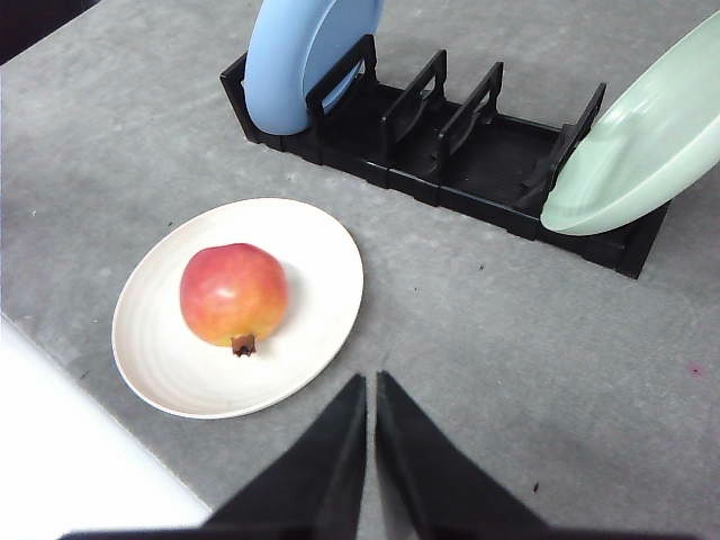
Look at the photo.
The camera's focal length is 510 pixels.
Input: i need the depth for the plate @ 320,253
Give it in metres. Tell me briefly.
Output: 0.432 m or so.
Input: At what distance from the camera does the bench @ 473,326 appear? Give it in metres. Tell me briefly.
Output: Looks like 0.381 m.
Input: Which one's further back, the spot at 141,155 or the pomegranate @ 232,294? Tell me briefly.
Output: The spot at 141,155 is further.
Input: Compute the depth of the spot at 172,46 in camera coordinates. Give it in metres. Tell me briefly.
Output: 0.694 m.
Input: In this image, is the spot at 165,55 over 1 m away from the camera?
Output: No
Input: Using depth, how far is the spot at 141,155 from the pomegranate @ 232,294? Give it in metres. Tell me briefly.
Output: 0.309 m or so.
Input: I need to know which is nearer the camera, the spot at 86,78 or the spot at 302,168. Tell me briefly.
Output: That's the spot at 302,168.
